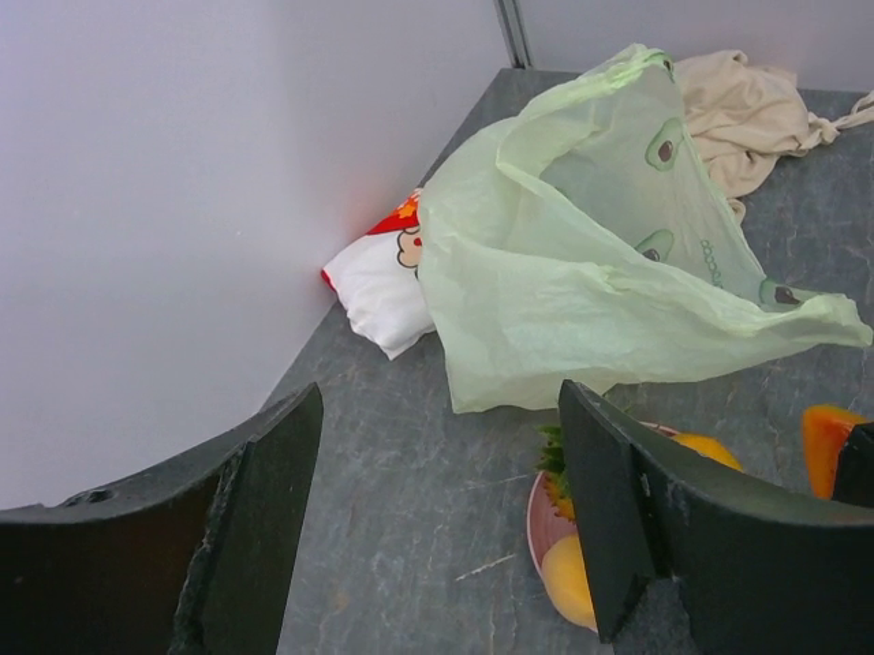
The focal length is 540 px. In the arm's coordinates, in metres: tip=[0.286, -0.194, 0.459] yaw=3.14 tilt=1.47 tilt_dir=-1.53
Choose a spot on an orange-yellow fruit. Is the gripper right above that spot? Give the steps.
Orange-yellow fruit: at (563, 566)
Spot straight below the gripper: (624, 590)
Offset right in the picture ~ -0.039 m
Offset up in the picture ~ 0.012 m
Picture right, in the arm's axes = (cos(yaw), sin(yaw)) = (cos(3.14), sin(3.14)) = (-1.000, 0.002)
Picture up, in the arm's axes = (-sin(yaw), cos(yaw)) = (-0.002, -1.000)
Move = offset right * picture right + offset up * picture up = -0.039 * (-1.000, 0.002) + 0.012 * (-0.002, -1.000) = (0.039, -0.012) m
New position = tip + move = (0.286, -0.194) + (0.039, -0.012) = (0.325, -0.206) m
Length of the move = sqrt(0.039**2 + (-0.012)**2) = 0.041 m
Lined up (within 0.02 m)? 0.041 >= 0.02, so no
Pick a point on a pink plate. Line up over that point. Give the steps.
Pink plate: at (548, 528)
Spot straight below the gripper: (624, 590)
Offset right in the picture ~ -0.062 m
Offset up in the picture ~ 0.058 m
Picture right, in the arm's axes = (cos(yaw), sin(yaw)) = (cos(3.14), sin(3.14)) = (-1.000, 0.002)
Picture up, in the arm's axes = (-sin(yaw), cos(yaw)) = (-0.002, -1.000)
Move = offset right * picture right + offset up * picture up = -0.062 * (-1.000, 0.002) + 0.058 * (-0.002, -1.000) = (0.062, -0.058) m
New position = tip + move = (0.286, -0.194) + (0.062, -0.058) = (0.348, -0.252) m
Length of the move = sqrt(0.062**2 + (-0.058)**2) = 0.085 m
Lined up before the move (within 0.02 m)? 0.085 >= 0.02, so no
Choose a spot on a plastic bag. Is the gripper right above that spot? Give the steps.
Plastic bag: at (617, 307)
Spot straight below the gripper: (624, 590)
Offset right in the picture ~ 0.050 m
Offset up in the picture ~ 0.142 m
Picture right, in the arm's axes = (cos(yaw), sin(yaw)) = (cos(3.14), sin(3.14)) = (-1.000, 0.002)
Picture up, in the arm's axes = (-sin(yaw), cos(yaw)) = (-0.002, -1.000)
Move = offset right * picture right + offset up * picture up = 0.050 * (-1.000, 0.002) + 0.142 * (-0.002, -1.000) = (-0.050, -0.142) m
New position = tip + move = (0.286, -0.194) + (-0.050, -0.142) = (0.236, -0.336) m
Length of the move = sqrt((-0.050)**2 + (-0.142)**2) = 0.151 m
Lined up (within 0.02 m)? 0.151 >= 0.02, so no
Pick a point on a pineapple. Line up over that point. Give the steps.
Pineapple: at (556, 485)
Spot straight below the gripper: (624, 590)
Offset right in the picture ~ -0.032 m
Offset up in the picture ~ 0.074 m
Picture right, in the arm's axes = (cos(yaw), sin(yaw)) = (cos(3.14), sin(3.14)) = (-1.000, 0.002)
Picture up, in the arm's axes = (-sin(yaw), cos(yaw)) = (-0.002, -1.000)
Move = offset right * picture right + offset up * picture up = -0.032 * (-1.000, 0.002) + 0.074 * (-0.002, -1.000) = (0.032, -0.074) m
New position = tip + move = (0.286, -0.194) + (0.032, -0.074) = (0.318, -0.268) m
Length of the move = sqrt(0.032**2 + (-0.074)**2) = 0.081 m
Lined up before the move (within 0.02 m)? 0.081 >= 0.02, so no
